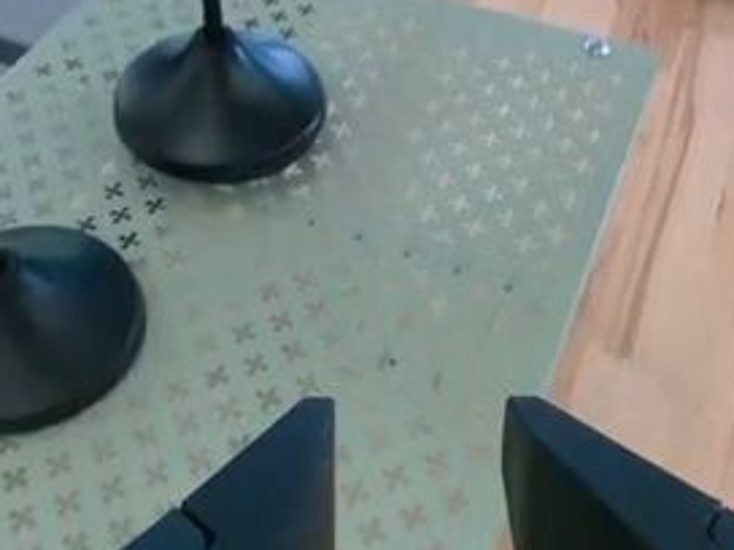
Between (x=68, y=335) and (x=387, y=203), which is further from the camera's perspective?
(x=387, y=203)

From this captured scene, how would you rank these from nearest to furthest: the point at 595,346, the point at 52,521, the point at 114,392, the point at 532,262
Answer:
1. the point at 52,521
2. the point at 114,392
3. the point at 532,262
4. the point at 595,346

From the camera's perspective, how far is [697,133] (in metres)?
0.51

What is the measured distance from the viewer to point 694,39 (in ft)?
1.85

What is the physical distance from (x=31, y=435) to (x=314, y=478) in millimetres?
169

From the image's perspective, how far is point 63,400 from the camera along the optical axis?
8.75 inches

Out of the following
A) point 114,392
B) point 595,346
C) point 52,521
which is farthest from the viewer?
point 595,346

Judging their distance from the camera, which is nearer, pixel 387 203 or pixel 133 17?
pixel 387 203

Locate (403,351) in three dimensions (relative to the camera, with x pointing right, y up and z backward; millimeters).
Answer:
(10, -22, -248)

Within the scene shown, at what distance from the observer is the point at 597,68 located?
32.7 cm

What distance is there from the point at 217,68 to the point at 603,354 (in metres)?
0.23

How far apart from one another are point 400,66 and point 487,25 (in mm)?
42

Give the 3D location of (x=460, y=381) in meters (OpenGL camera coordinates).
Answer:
(0.025, -0.029, -0.242)

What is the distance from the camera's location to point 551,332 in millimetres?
253

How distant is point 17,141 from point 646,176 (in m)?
0.33

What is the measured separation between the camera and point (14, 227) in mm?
257

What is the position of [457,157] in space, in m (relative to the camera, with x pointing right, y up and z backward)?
(0.030, 0.039, -0.296)

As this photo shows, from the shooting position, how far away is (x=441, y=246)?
0.27 m

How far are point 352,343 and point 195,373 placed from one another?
0.146 feet

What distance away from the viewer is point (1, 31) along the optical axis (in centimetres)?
180.9

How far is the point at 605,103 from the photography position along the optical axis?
0.32m

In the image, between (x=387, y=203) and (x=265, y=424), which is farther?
(x=387, y=203)

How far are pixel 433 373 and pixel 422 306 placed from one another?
0.076 feet
